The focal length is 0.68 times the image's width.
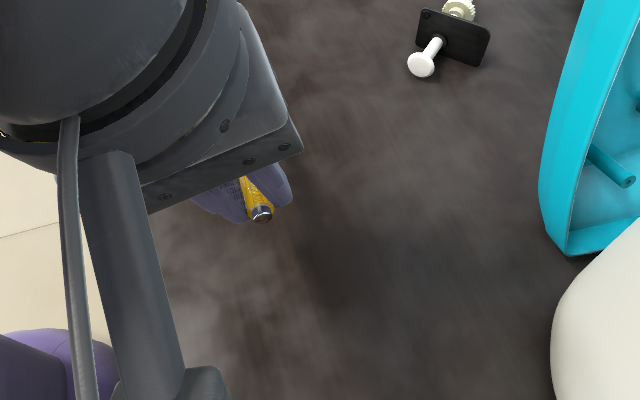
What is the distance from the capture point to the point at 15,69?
2.86 inches

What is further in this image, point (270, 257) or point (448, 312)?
point (270, 257)

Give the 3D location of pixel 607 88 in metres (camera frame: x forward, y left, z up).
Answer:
(0.171, -0.112, 0.043)

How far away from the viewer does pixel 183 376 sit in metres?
0.09

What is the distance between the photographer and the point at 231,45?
0.10 m

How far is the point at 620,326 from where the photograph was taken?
6.01 inches

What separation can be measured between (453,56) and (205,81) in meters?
0.29

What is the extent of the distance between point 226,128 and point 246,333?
15.5 centimetres

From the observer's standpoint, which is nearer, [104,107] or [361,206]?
[104,107]

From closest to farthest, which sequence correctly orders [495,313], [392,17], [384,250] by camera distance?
[495,313]
[384,250]
[392,17]

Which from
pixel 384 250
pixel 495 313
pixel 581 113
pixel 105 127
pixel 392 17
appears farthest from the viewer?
pixel 392 17

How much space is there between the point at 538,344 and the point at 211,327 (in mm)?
176

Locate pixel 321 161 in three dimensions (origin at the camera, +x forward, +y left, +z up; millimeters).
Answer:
(299, -1, 26)

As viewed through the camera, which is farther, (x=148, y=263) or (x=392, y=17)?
(x=392, y=17)

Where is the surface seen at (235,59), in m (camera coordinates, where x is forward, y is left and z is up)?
(0.114, 0.022, 0.036)

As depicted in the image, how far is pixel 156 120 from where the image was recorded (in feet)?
0.30

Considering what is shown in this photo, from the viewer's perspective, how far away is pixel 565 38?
1.167 feet

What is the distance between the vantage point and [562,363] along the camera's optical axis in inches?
7.69

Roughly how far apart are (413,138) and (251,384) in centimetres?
18.9

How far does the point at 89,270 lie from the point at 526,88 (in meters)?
1.07

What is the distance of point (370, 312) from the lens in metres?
0.24

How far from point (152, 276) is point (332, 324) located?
0.537 feet

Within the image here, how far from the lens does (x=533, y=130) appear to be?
1.008ft
